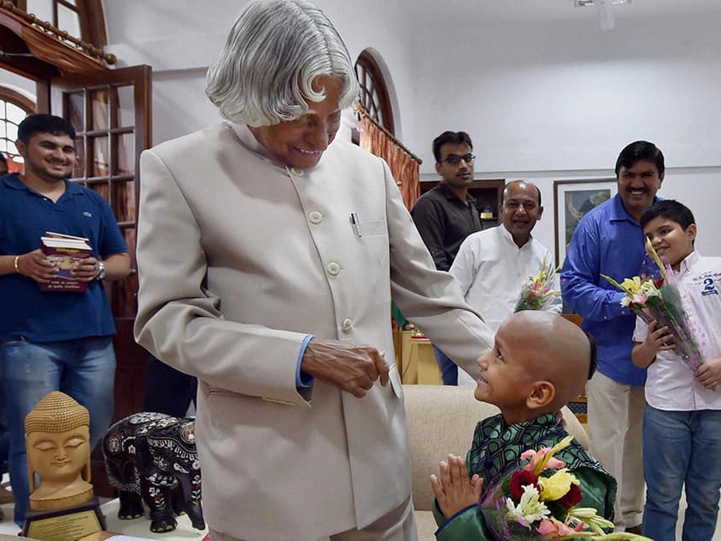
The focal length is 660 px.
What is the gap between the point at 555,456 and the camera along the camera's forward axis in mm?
1165

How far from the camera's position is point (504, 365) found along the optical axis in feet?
4.06

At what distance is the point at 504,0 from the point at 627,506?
6300 millimetres

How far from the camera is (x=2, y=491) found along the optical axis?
3464 mm

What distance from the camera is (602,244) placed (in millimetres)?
2870

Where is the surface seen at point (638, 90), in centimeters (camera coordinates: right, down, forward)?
(343, -222, 817)

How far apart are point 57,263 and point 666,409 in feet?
8.14

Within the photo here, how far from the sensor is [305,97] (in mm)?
1122

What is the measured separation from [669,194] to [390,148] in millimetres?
3750

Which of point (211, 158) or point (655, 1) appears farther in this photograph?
point (655, 1)

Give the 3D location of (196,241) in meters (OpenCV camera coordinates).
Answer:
(-0.28, -0.05, 1.14)

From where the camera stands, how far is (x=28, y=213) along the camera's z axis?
289 cm

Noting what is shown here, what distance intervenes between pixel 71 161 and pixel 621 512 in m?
2.99

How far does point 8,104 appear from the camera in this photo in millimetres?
6190

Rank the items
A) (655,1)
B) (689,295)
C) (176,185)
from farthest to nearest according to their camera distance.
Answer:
(655,1), (689,295), (176,185)

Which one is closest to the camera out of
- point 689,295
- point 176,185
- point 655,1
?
point 176,185

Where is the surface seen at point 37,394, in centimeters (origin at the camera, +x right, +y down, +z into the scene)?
(-136, 52, 277)

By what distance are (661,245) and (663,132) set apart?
6355 mm

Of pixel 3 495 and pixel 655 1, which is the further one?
pixel 655 1

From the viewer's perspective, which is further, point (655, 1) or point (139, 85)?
point (655, 1)

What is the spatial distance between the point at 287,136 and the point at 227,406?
0.49 m

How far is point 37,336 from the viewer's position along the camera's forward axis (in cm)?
277

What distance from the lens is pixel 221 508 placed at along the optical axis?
3.80 feet
